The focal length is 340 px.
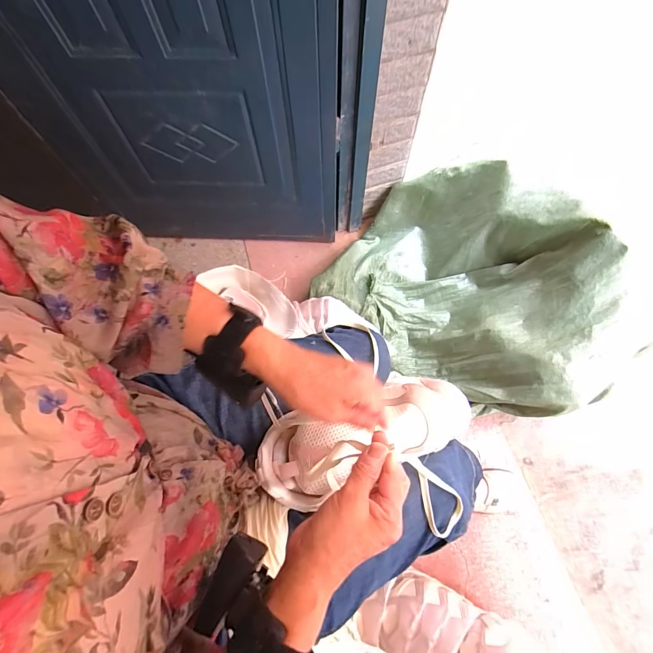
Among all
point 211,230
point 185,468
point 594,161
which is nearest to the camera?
point 185,468

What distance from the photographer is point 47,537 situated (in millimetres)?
163

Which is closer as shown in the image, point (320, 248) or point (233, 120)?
point (233, 120)

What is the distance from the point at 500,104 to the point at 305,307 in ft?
2.808

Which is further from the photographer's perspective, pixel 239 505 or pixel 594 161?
pixel 594 161

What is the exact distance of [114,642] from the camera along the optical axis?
17.2 centimetres

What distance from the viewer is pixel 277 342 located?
29.6 cm

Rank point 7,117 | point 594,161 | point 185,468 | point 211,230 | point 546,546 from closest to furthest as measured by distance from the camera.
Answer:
point 185,468, point 7,117, point 546,546, point 211,230, point 594,161

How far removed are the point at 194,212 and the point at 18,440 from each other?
2.887 ft

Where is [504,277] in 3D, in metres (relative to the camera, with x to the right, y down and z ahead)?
(0.447, -0.122, 0.864)

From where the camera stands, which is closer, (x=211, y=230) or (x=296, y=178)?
(x=296, y=178)

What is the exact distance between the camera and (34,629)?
0.484ft

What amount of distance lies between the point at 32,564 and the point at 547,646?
0.973 meters

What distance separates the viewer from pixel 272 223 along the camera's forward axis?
3.196ft

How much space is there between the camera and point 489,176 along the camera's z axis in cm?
85.1

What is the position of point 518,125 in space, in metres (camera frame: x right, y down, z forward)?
(0.598, -0.627, 1.072)

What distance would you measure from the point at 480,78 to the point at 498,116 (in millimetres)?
153

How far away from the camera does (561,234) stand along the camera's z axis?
2.501 feet

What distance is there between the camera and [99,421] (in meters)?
0.213

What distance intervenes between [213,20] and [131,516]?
66.8 centimetres

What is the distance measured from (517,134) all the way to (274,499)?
4.111 ft

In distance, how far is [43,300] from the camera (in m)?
0.236

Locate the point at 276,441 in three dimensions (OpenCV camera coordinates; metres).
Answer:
(-0.061, 0.141, 0.421)
